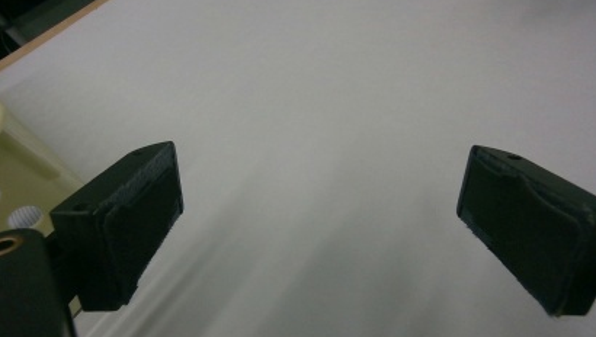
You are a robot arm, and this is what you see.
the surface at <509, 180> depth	0.075 meters
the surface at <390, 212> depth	0.134 meters
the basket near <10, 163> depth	0.095 meters
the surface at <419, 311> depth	0.110 meters
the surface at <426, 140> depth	0.152 meters
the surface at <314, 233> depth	0.137 meters
